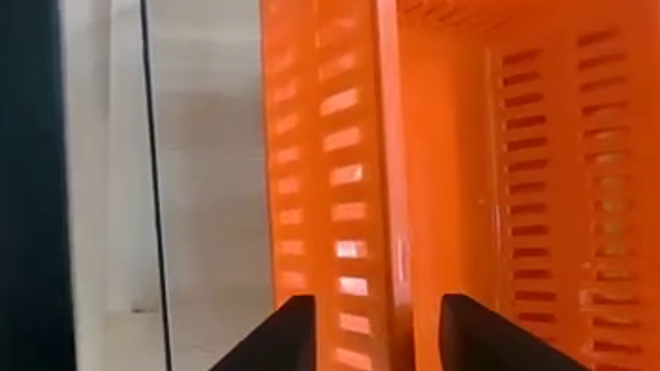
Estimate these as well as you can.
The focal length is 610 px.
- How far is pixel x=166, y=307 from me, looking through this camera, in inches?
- The camera is 8.3 inches from pixel x=166, y=307.
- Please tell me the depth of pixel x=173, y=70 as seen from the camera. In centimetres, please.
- 21.8 centimetres, roughly.
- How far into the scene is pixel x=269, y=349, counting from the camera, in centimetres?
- About 8.1 centimetres.
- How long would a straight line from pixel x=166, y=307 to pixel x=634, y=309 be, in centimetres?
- Looks like 15.2 centimetres.
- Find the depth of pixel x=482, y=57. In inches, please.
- Somewhere near 8.7 inches.
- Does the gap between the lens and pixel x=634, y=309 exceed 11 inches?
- No.
